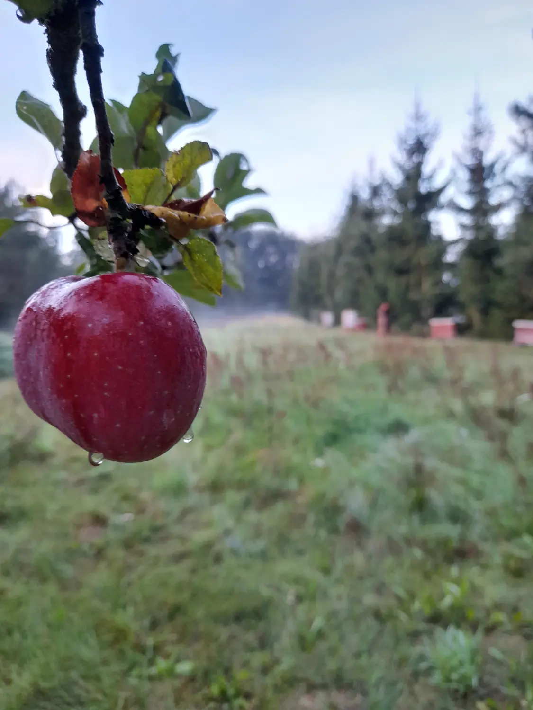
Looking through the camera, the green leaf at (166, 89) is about 31.7 cm away.
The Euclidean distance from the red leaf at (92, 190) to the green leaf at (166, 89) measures 8.2 cm.
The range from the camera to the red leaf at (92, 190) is 26.3 cm.
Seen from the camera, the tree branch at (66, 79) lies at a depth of 28.3 cm.
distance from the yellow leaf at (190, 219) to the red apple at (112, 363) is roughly 6.6 cm
